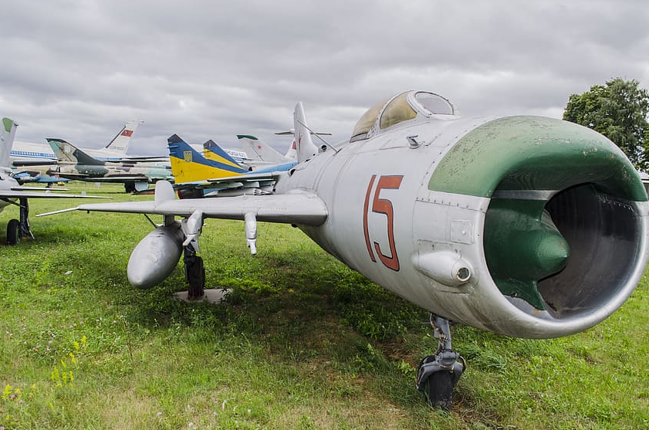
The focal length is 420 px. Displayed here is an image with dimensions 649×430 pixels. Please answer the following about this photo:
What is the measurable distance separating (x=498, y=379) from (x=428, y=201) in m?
2.54

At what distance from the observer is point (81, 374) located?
397cm

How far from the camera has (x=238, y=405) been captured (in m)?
3.48

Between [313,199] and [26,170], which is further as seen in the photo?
[26,170]

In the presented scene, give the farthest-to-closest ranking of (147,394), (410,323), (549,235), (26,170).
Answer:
1. (26,170)
2. (410,323)
3. (147,394)
4. (549,235)

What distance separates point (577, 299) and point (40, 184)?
53598 mm

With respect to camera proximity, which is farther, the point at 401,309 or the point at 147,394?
the point at 401,309

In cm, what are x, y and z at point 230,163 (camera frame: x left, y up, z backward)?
(510, 281, -2261)

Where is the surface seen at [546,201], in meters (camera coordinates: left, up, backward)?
(-1.54, 0.09, -2.86)

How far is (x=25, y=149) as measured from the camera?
54.3m

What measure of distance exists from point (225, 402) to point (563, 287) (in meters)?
2.87

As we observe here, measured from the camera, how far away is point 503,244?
282cm

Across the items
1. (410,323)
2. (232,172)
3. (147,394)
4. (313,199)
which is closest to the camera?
(147,394)

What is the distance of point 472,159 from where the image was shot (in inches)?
97.6

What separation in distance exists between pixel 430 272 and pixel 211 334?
3.37 metres

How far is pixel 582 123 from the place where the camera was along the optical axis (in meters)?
41.2

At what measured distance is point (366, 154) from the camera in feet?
12.8

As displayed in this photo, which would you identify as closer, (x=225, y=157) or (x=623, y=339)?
(x=623, y=339)

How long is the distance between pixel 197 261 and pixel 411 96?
418cm

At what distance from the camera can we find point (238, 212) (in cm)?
473

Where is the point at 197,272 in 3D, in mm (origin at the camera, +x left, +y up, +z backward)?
(1979, -905, -6547)

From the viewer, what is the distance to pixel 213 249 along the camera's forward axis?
10.5m

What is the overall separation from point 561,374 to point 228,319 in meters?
3.92
